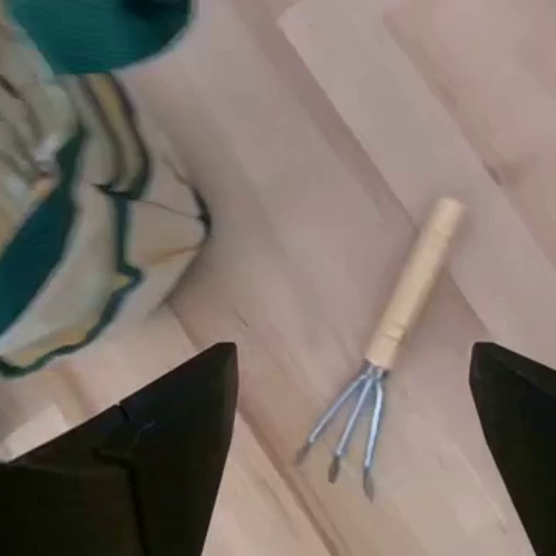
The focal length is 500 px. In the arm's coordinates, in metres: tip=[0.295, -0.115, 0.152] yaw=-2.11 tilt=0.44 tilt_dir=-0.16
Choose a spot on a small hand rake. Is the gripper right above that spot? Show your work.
Small hand rake: pixel (386, 345)
Spot straight below the gripper: (383, 336)
Error right in the picture ≈ 0.002 m
Error up in the picture ≈ -0.005 m
Picture right, in the arm's axes = (cos(yaw), sin(yaw)) = (cos(-2.11), sin(-2.11)) = (-0.513, -0.858)
Picture up, in the arm's axes = (-sin(yaw), cos(yaw)) = (0.858, -0.513)
Move = error right × picture right + error up × picture up = 0.002 × (-0.513, -0.858) + (-0.005) × (0.858, -0.513) = (-0.005, 0.001) m
Target = tip + move = (0.295, -0.115) + (-0.005, 0.001) = (0.290, -0.114) m
Distance to move = √((-0.005)² + 0.001²) = 0.005 m
Lined up (within 0.02 m)? 0.005 < 0.02, so yes
